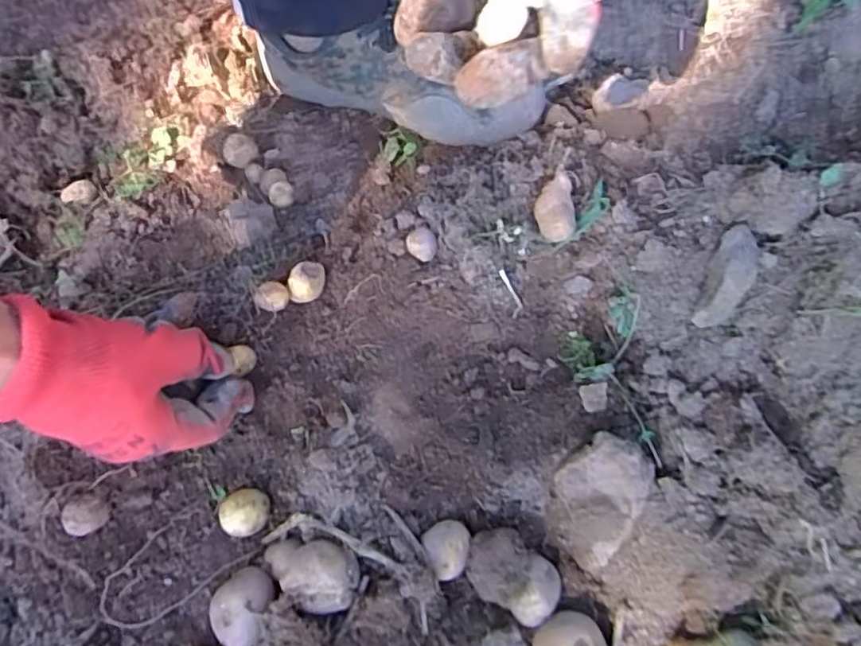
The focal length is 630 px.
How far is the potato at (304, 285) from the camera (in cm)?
39.6
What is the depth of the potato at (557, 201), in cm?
39.0
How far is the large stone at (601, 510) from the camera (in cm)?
34.7
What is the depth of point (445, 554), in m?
0.343
